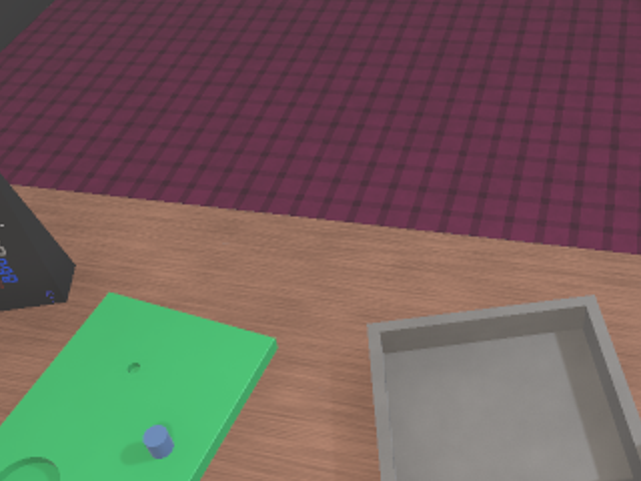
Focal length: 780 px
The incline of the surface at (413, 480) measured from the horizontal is 0 deg.
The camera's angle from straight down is 46 deg.
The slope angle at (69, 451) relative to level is 0 deg.
